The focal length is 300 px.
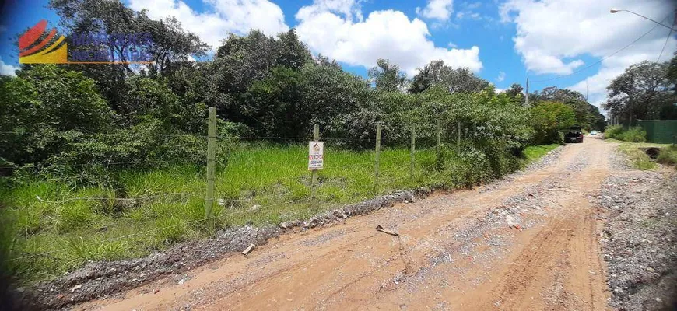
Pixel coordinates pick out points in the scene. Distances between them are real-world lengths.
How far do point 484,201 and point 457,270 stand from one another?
3.52 metres

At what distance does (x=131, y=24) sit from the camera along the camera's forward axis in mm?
14242

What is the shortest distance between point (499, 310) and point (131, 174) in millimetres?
5977

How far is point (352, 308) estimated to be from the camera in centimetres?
256

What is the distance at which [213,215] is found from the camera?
3.81 m

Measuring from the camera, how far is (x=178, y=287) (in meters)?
2.85

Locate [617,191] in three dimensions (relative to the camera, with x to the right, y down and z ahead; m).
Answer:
(6.59, 0.86, 7.11)

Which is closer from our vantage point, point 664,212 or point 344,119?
point 664,212

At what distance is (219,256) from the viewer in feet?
11.3

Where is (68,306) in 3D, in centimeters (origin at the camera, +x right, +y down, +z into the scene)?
(-225, 126, 250)

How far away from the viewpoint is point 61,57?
856 cm

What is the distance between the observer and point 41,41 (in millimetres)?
5730

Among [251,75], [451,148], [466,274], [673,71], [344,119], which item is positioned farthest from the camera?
[251,75]

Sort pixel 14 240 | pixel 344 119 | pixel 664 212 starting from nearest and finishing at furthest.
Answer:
pixel 14 240 < pixel 664 212 < pixel 344 119

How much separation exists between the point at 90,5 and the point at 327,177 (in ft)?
45.1

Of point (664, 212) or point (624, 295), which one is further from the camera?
point (664, 212)

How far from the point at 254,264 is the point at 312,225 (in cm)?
132

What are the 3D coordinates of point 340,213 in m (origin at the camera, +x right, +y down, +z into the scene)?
(0.03, 0.96, 4.97)

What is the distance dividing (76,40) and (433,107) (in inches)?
575

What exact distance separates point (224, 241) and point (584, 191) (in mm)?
8228

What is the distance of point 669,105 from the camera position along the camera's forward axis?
74.4 inches

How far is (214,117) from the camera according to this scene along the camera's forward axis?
11.7ft

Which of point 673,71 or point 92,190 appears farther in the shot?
point 92,190
